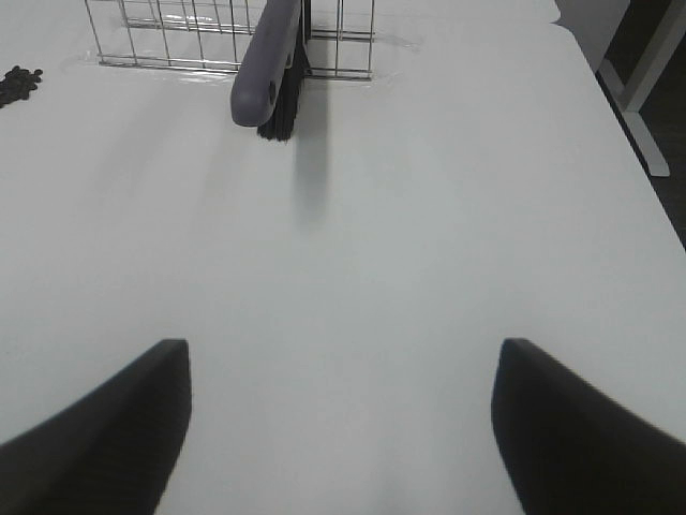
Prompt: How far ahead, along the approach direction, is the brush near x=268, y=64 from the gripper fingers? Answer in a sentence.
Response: The approach-axis offset between the TCP and the brush near x=268, y=64 is 298 mm.

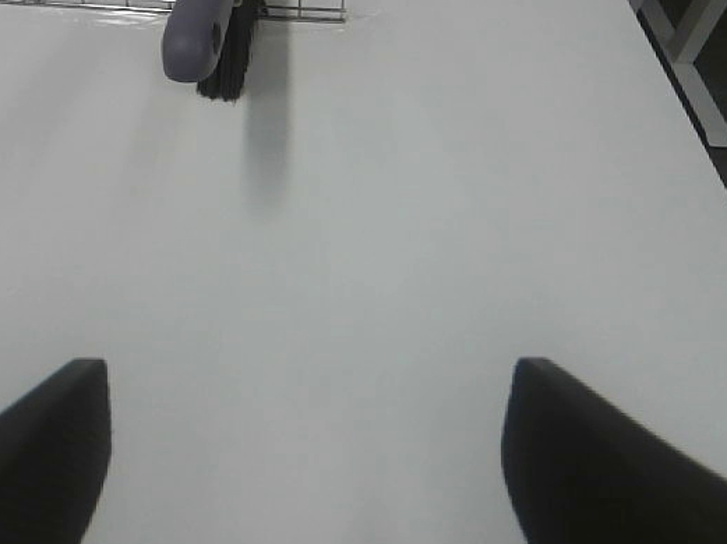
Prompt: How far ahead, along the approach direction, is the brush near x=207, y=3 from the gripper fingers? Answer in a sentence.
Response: The approach-axis offset between the TCP and the brush near x=207, y=3 is 296 mm.

